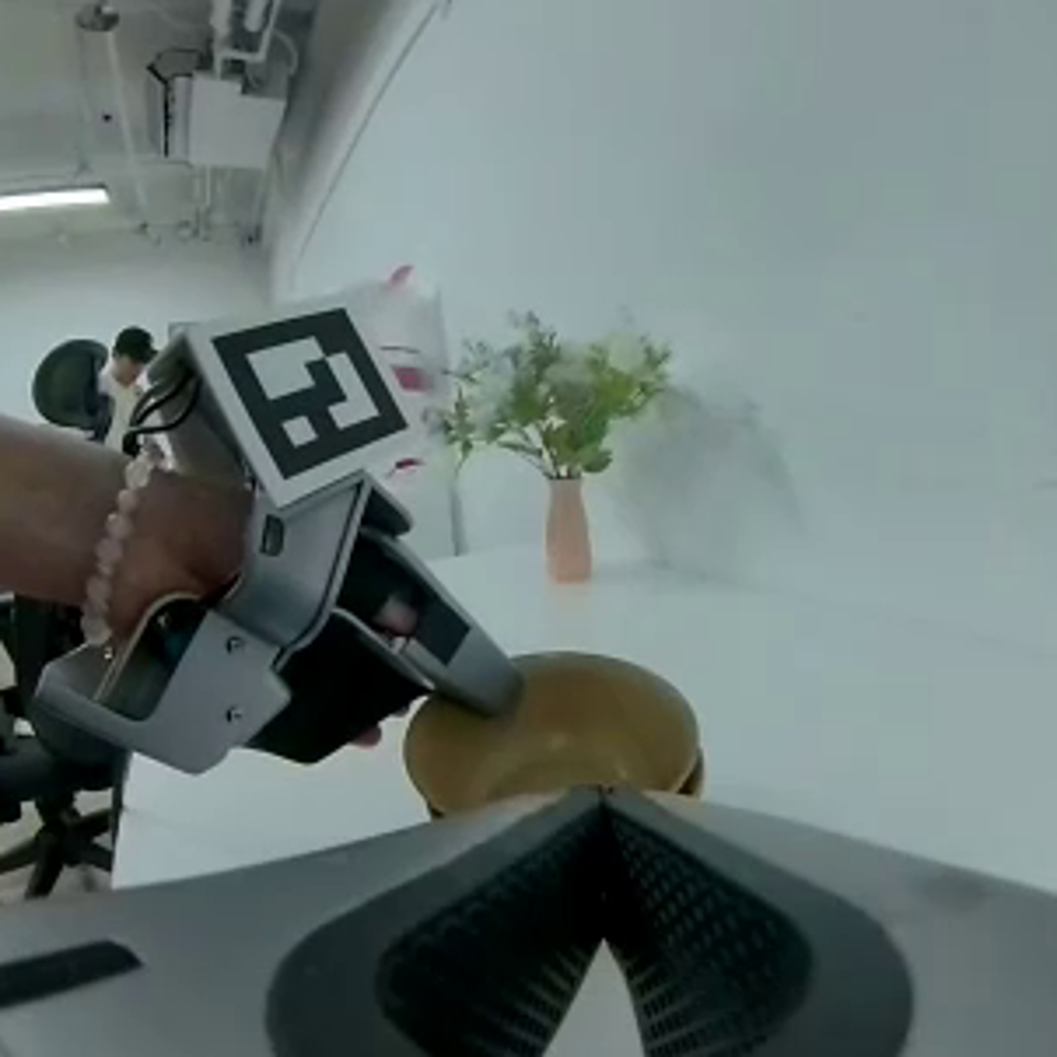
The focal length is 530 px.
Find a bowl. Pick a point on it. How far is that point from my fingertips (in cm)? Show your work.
Where the fingertips would meet: pixel (575, 788), depth ~ 10.7 cm
Bowl: pixel (593, 722), depth ~ 24.2 cm
Forward = object depth - fingertip depth = 24.2 - 10.7 = 13.5 cm
Right of the fingertips ~ 0.0 cm
Down from the fingertips ~ 3.3 cm
Total distance = sqrt(forward**2 + right**2 + down**2) = sqrt(13.5**2 + 0.0**2 + 3.3**2) = 13.9 cm
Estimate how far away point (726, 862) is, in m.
0.08
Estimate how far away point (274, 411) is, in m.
0.15
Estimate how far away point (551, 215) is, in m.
0.79
